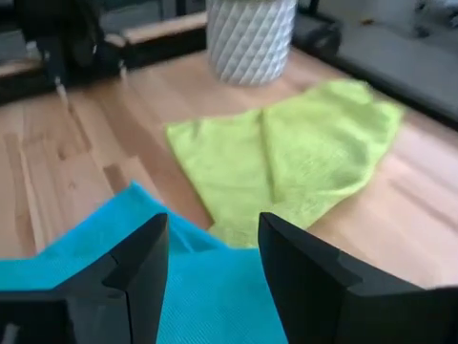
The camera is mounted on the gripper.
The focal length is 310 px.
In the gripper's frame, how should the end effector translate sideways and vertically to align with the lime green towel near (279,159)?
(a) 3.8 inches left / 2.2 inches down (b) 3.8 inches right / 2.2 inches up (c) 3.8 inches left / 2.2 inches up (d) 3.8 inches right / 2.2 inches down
d
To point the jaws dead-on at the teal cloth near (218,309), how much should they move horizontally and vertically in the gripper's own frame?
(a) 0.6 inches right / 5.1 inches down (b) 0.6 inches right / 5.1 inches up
a
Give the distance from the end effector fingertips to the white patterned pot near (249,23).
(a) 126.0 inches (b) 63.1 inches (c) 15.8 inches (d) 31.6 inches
c
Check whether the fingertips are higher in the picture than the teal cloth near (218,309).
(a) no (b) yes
b
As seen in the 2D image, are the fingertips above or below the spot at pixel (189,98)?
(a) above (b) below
b
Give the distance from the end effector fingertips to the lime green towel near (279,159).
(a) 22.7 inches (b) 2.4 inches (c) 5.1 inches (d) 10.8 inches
d
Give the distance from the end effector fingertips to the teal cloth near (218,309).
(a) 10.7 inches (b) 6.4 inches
b
